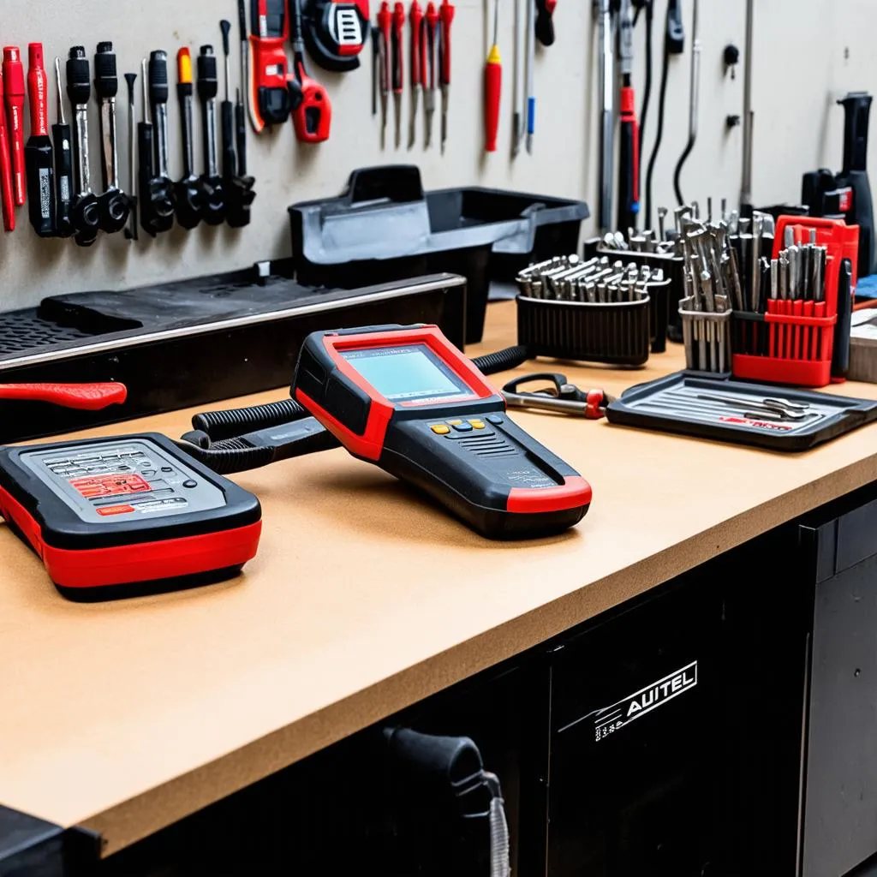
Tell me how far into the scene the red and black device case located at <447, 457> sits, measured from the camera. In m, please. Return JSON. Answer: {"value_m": 1.66}
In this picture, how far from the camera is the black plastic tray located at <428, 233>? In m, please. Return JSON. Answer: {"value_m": 2.29}
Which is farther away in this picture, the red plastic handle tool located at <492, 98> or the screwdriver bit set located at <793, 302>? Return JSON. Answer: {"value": "red plastic handle tool"}
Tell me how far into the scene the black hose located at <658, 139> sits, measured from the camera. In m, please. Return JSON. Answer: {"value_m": 2.76}
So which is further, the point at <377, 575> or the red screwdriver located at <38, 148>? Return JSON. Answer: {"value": "red screwdriver located at <38, 148>"}
